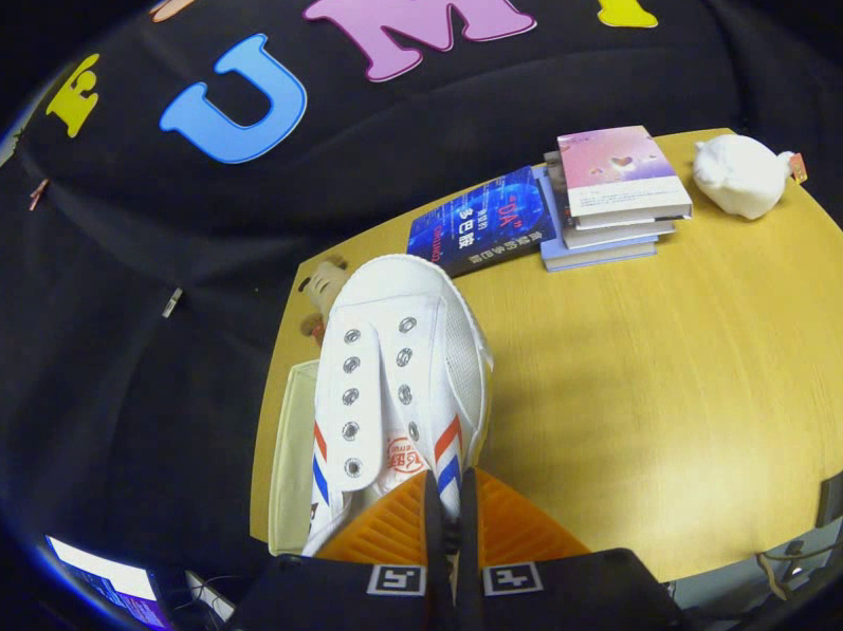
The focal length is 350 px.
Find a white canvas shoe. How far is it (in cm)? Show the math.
Pixel: (405, 362)
Edges: (314, 401), (487, 417)
Size in the image = sqrt((487 - 314)**2 + (417 - 401)**2) = 174 px
Physical size ~ 7.7 cm
Distance from the camera = focal length * physical size / size in the image = 350 * 7.7 / 174 = 15.5 cm
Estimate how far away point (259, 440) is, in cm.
66.5
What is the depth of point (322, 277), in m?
0.674
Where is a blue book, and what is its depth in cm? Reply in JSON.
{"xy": [490, 227], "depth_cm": 51.1}
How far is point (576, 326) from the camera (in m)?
0.436
